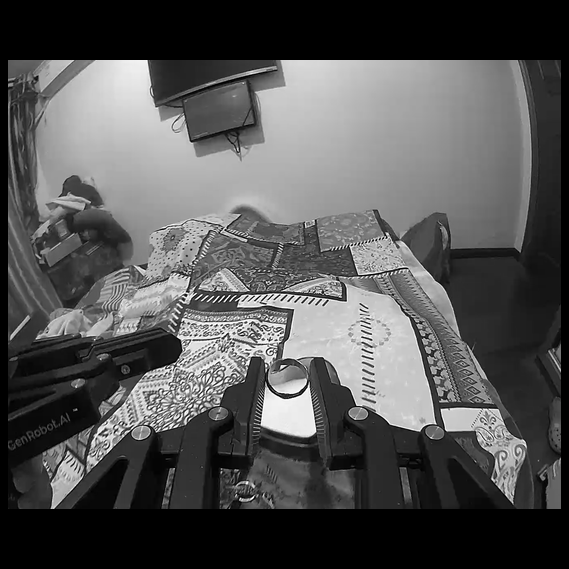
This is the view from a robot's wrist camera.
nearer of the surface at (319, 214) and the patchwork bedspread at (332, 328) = The patchwork bedspread at (332, 328)
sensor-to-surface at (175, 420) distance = 8.4 in
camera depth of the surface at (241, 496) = 5.7 in
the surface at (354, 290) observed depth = 15.0 in
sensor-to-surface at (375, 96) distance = 40.7 in
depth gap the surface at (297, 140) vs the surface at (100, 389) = 45.1 in
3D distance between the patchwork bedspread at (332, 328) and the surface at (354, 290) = 3.6 in
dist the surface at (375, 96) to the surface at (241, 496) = 62.5 in
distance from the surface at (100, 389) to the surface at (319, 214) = 57.5 in
